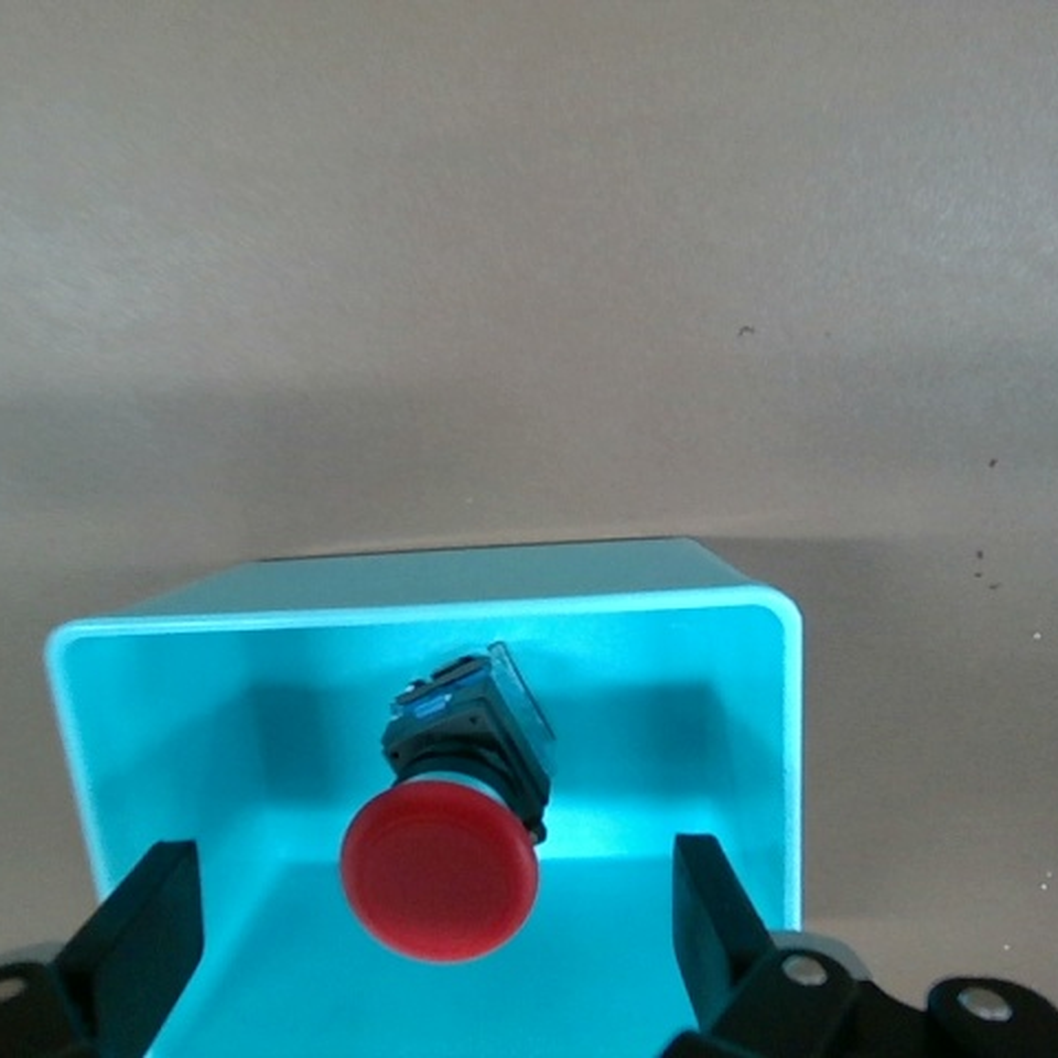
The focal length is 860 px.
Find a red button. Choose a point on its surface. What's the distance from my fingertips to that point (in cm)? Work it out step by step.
Where the fingertips would meet: pixel (440, 861), depth ~ 16.4 cm
Red button: pixel (439, 876), depth ~ 15.7 cm
Forward = object depth - fingertip depth = 15.7 - 16.4 = -0.7 cm
Right of the fingertips ~ 0.0 cm
Down from the fingertips ~ 0.0 cm
Straight-line distance = sqrt(forward**2 + right**2 + down**2) = sqrt((-0.7)**2 + 0.0**2 + 0.0**2) = 0.7 cm
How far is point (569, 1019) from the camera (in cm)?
19.1
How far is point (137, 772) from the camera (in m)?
0.185
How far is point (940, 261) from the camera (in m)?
0.197
